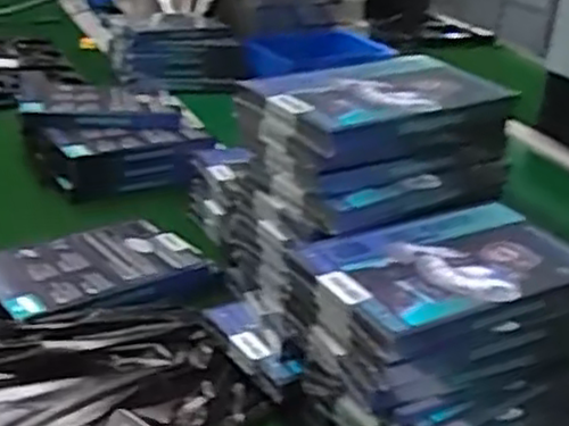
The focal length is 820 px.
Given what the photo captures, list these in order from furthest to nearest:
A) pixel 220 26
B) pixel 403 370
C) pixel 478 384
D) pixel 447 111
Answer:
pixel 220 26, pixel 447 111, pixel 478 384, pixel 403 370

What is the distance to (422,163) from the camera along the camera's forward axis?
1.764ft

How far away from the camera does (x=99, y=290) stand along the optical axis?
0.60 m

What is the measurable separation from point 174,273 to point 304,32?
68.8 centimetres

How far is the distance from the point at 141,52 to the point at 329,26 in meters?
0.31

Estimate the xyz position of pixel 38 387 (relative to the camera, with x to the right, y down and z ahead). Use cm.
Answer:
(-16.2, 11.6, 53.0)

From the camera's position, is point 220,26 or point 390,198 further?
point 220,26

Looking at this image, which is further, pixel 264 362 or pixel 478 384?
pixel 264 362

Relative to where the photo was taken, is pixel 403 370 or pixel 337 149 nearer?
pixel 403 370

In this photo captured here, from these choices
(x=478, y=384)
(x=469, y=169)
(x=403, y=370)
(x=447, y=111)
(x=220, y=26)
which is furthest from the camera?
(x=220, y=26)

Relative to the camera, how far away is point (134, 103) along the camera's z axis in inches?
34.46

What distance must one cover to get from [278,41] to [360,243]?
31.18 inches

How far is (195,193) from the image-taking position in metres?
0.78

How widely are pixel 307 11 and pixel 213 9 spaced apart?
142mm

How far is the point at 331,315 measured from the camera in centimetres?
44.9

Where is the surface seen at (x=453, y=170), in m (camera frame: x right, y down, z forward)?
(0.115, -0.029, 0.565)

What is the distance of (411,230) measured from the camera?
503 millimetres

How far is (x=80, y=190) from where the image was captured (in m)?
0.80

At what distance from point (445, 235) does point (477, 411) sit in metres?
0.10

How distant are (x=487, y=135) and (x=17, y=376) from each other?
13.96 inches

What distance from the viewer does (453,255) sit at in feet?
1.59

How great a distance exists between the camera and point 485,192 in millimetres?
556

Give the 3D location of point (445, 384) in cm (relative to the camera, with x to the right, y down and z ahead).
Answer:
(8.7, 9.3, 44.7)
